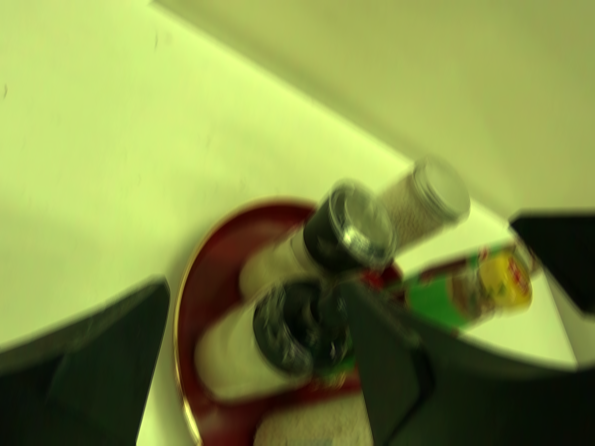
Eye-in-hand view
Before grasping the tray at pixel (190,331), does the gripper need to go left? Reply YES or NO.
YES
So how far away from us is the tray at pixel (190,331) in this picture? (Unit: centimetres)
30.1 centimetres
